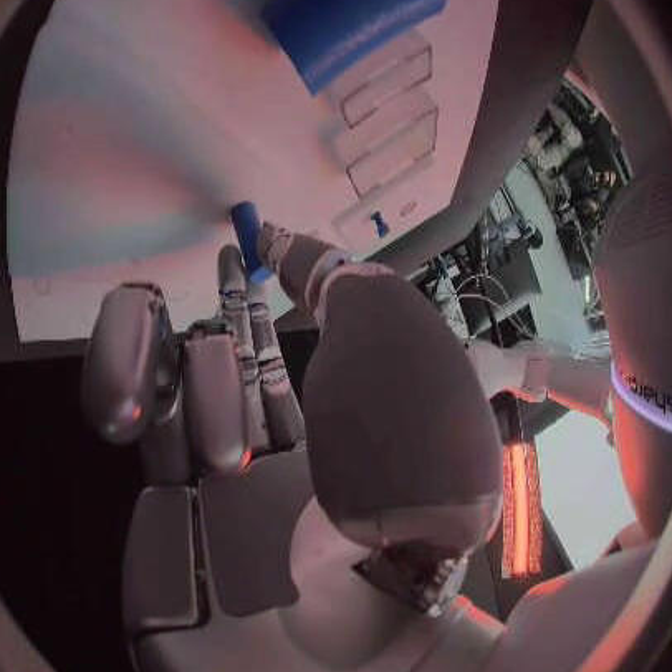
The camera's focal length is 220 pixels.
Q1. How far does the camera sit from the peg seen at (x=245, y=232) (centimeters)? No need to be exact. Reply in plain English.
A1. The camera is 11 cm from the peg seen at (x=245, y=232).

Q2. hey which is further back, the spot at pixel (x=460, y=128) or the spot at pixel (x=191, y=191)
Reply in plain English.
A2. The spot at pixel (x=460, y=128), by depth.

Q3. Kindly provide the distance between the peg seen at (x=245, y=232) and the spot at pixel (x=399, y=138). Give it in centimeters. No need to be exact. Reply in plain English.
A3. My estimate is 11 cm.

